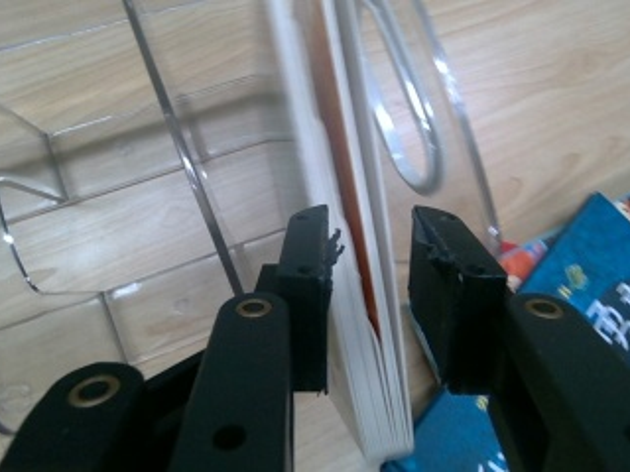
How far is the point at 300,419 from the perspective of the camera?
25.8 cm

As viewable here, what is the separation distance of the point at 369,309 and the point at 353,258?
0.63 inches

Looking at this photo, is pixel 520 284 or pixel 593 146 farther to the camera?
pixel 593 146

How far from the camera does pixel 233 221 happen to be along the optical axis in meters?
0.263

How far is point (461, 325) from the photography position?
0.258 feet

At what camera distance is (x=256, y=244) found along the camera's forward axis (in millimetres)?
263

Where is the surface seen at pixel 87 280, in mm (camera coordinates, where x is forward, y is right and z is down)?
(251, -131, 26)

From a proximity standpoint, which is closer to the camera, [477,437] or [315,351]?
[315,351]

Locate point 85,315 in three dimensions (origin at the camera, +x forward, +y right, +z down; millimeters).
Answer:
(249, -132, 46)

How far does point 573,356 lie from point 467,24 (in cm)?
29.4

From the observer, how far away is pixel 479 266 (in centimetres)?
7.9

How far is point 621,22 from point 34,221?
0.421 metres

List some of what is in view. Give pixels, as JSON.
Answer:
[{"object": "clear acrylic rack", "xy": [97, 227]}, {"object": "thin book", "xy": [345, 168]}]

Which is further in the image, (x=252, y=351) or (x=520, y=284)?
(x=520, y=284)

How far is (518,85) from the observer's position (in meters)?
0.293

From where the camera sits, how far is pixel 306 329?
0.265 feet

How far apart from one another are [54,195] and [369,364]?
218 mm

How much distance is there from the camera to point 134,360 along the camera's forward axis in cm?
25.0
